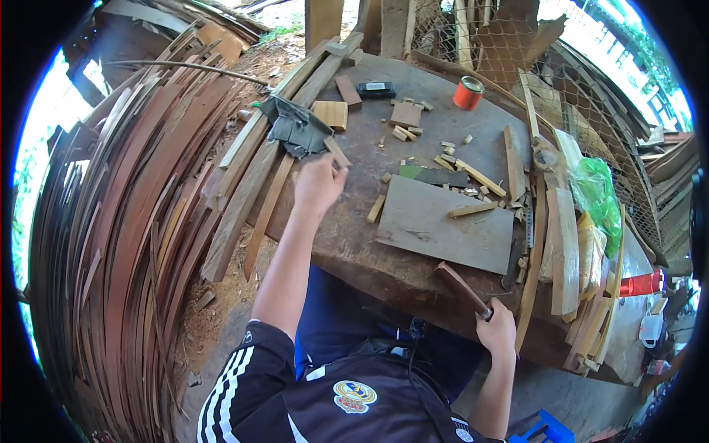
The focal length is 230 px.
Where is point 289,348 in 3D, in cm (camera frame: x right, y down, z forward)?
(-11.5, 19.9, 32.6)

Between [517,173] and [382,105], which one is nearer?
[517,173]

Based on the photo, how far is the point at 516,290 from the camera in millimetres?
426

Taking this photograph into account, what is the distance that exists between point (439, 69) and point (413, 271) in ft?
2.618

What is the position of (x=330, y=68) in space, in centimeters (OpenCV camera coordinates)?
(-8.5, -48.1, 55.5)

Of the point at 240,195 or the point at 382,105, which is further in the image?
the point at 382,105

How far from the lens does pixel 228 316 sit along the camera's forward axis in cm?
114.7

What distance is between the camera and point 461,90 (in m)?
0.502

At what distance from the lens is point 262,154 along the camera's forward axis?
0.484 m

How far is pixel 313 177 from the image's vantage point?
400mm

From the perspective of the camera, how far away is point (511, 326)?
35.1 centimetres

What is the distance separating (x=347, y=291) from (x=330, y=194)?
1.073 ft

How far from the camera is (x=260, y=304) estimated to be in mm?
353

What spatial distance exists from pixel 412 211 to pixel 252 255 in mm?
348

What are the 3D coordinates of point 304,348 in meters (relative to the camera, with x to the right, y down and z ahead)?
(-0.141, 0.311, 0.520)

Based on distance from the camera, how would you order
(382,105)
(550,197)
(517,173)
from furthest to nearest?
(382,105), (517,173), (550,197)

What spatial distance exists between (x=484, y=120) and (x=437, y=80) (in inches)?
7.69

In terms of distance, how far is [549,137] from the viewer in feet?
1.880

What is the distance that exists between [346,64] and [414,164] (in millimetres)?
424

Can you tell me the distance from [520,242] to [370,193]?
1.264ft

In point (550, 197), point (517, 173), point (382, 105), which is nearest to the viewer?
point (550, 197)

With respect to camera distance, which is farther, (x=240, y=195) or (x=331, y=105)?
(x=331, y=105)

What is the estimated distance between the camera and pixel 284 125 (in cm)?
49.4
